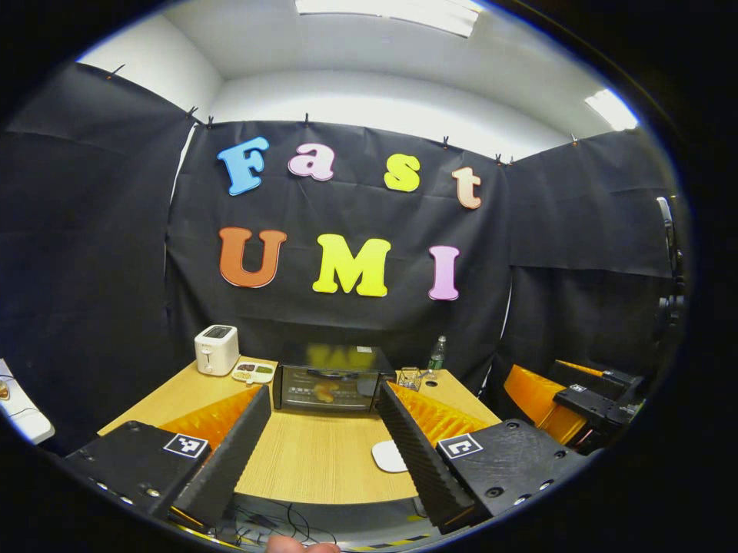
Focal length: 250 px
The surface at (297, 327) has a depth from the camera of 1007 millimetres.
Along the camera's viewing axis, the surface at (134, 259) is 597 millimetres out.
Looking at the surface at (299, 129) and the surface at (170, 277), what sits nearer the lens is the surface at (170, 277).
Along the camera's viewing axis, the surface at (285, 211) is 990 millimetres out.
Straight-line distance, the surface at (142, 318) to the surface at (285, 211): 808 millimetres.
